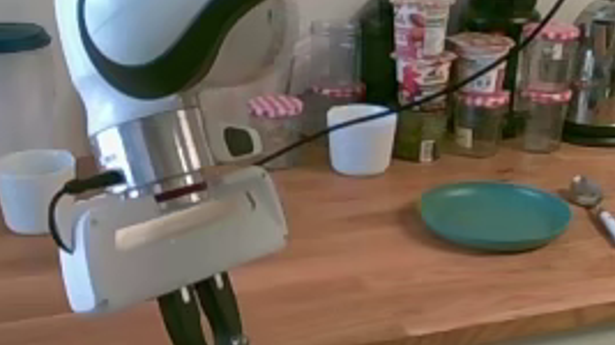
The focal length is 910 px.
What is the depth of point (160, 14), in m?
0.534
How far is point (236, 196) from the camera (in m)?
0.731
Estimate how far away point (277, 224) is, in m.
0.753
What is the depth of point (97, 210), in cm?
63.6
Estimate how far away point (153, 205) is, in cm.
66.9
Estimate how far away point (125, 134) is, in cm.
65.6
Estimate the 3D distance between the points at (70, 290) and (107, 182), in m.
0.082
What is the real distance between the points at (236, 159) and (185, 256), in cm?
8.9
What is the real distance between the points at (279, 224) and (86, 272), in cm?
18.9
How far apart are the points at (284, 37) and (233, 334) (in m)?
0.230
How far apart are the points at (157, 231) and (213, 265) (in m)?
0.055
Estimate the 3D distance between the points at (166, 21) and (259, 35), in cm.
9.0
